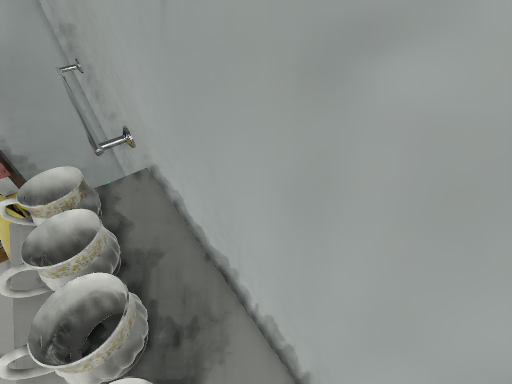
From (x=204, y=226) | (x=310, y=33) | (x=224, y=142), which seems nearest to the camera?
(x=310, y=33)

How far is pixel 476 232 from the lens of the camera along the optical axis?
0.198 ft

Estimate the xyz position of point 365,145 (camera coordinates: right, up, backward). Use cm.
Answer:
(3.0, 1.3, -7.5)

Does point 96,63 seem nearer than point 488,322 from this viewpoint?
No

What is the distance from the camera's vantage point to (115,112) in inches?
24.33

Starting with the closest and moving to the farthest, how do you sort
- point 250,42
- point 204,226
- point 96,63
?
1. point 250,42
2. point 204,226
3. point 96,63

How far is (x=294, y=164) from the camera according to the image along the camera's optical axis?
108mm

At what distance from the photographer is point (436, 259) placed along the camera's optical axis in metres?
0.072

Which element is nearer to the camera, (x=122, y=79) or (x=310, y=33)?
(x=310, y=33)

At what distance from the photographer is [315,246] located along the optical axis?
0.123m

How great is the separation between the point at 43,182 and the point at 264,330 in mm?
394

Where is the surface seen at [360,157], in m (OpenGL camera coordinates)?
(0.030, 0.010, -0.079)

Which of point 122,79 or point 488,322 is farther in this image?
point 122,79

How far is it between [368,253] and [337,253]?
0.058 feet

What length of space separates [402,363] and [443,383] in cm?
1.6

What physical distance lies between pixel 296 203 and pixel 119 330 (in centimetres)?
22.5

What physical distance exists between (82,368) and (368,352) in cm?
24.7

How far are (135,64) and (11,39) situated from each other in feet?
5.691

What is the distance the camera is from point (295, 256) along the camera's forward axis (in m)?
0.146

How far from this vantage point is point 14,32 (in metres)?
1.394

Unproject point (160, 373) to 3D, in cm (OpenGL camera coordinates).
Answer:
(-10.0, -19.0, -28.9)

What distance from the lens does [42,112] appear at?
164.0cm

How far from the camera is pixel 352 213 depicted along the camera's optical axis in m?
0.092
